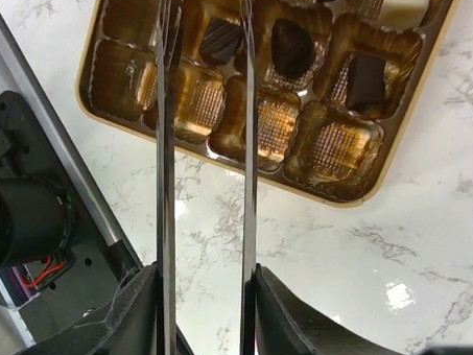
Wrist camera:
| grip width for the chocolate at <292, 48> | 0.9 inches |
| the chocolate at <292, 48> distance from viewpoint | 8.6 inches |
